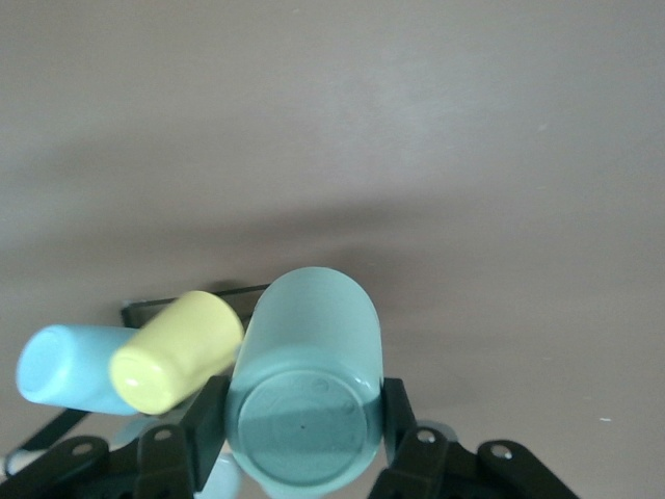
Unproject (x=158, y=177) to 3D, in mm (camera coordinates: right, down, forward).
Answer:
(-182, -76, 412)

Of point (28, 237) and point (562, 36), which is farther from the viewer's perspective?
point (28, 237)

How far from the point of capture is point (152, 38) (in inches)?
15.04

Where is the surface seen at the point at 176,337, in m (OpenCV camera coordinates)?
(-0.118, 0.064, 0.297)

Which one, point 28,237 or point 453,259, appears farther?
point 28,237

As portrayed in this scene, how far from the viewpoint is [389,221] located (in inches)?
15.96

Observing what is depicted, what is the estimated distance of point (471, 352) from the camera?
1.412 feet

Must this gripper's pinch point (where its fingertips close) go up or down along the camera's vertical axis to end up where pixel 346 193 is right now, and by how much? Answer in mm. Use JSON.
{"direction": "up", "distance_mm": 117}

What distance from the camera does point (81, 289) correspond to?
0.447m

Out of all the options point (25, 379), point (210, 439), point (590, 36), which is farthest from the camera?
point (590, 36)

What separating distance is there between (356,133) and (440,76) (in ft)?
0.302

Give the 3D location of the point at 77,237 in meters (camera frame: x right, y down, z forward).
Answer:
(-0.280, -0.015, 0.433)

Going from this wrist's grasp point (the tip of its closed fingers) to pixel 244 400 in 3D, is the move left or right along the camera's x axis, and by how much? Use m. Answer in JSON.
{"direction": "left", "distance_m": 0.021}

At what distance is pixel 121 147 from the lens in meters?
0.408

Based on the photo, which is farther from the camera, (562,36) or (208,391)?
(562,36)

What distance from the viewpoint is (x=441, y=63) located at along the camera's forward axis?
369mm

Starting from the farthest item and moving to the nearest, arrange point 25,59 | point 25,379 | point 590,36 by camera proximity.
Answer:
point 25,59 → point 590,36 → point 25,379

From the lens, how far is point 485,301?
1.368 ft

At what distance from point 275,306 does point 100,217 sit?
338 millimetres

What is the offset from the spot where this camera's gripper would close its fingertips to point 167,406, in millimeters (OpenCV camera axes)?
(-109, 52, 122)

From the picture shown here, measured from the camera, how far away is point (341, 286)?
196 mm

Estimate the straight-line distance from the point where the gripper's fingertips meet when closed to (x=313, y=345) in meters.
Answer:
0.033

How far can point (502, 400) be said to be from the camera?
440 mm

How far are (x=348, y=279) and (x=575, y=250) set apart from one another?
0.301m

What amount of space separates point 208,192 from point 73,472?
1.118 ft

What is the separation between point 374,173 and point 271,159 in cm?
10.3

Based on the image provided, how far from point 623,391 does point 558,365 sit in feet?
0.254
